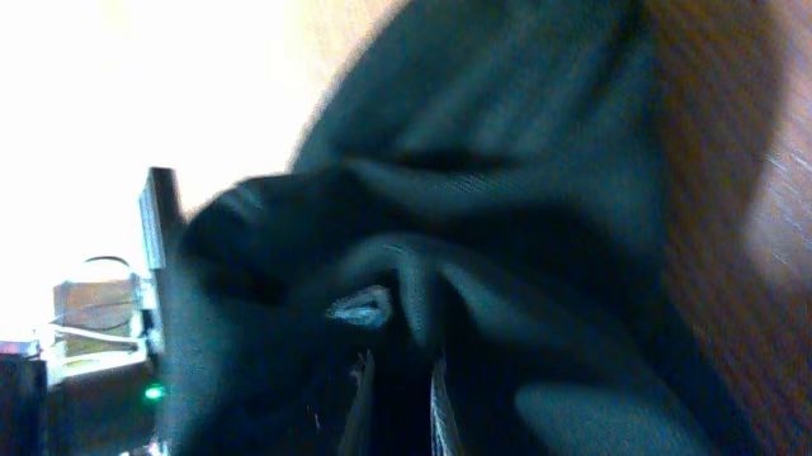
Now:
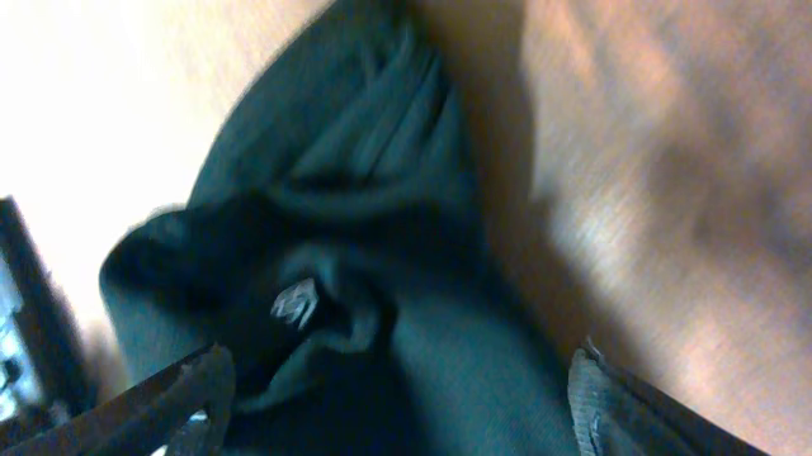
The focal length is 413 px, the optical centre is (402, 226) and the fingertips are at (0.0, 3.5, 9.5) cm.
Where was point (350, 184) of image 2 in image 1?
[468, 165]
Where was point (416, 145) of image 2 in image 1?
[573, 112]
